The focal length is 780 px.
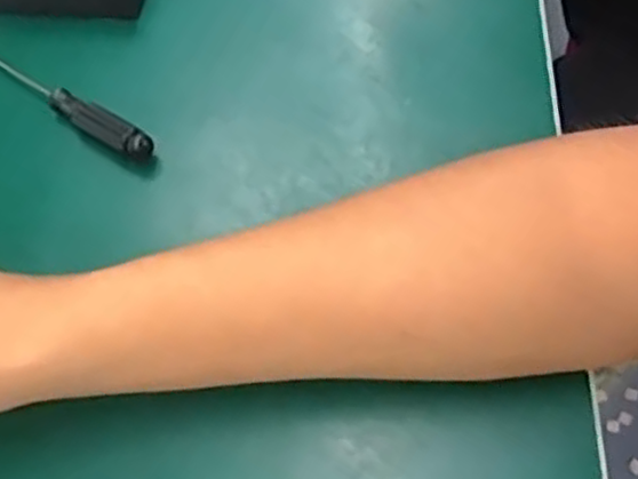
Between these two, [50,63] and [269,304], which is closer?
[269,304]

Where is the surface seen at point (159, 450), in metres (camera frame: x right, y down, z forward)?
(-0.060, 0.080, 0.303)

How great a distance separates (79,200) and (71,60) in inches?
3.36

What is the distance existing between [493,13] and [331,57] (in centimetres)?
8.5

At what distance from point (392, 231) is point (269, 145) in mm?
122

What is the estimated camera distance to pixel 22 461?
0.312 meters

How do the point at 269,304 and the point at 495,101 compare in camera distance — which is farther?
the point at 495,101

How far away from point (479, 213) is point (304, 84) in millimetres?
155

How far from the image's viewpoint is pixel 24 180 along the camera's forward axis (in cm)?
36.4

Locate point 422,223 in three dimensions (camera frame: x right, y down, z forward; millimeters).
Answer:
(35, -5, 256)

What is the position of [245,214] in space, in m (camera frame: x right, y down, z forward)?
(-0.031, -0.011, 0.347)

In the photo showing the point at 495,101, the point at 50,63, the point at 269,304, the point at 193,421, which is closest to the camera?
the point at 269,304

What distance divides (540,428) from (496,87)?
165 millimetres

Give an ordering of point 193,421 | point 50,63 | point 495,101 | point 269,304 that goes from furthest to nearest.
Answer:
1. point 50,63
2. point 495,101
3. point 193,421
4. point 269,304

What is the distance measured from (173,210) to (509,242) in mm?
163

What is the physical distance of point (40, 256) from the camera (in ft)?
1.122

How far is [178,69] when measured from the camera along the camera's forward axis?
394mm

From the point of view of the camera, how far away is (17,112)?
385mm

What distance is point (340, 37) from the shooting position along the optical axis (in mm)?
393

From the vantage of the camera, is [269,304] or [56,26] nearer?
[269,304]

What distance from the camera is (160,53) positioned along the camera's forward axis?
1.315 feet

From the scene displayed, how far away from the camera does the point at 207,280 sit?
26.2cm

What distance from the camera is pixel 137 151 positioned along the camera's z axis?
35.7 centimetres
